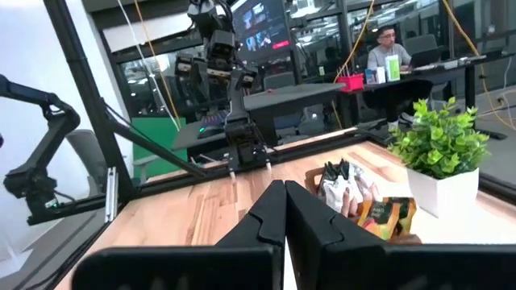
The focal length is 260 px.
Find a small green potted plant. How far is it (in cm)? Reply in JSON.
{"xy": [441, 150], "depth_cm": 34.6}
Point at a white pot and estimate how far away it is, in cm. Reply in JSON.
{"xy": [445, 196], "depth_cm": 36.5}
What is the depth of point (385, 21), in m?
3.39
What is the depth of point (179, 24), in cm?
356.5
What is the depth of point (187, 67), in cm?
56.6
